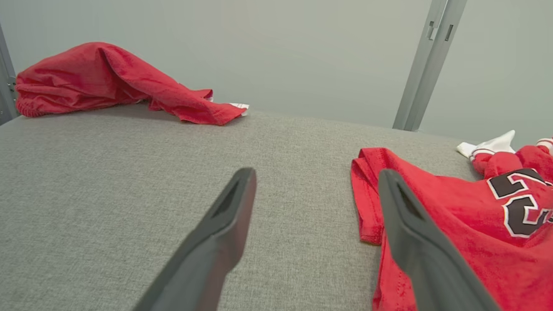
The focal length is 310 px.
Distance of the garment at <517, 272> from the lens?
8.2 in
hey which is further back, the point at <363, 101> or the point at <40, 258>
the point at <363, 101>
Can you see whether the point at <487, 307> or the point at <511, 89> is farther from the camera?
the point at <511, 89>
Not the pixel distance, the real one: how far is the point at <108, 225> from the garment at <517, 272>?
12.4 in
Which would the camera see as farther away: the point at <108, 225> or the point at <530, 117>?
the point at <530, 117>
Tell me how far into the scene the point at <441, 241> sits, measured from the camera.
2.9 in
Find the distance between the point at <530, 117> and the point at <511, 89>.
4.1 in
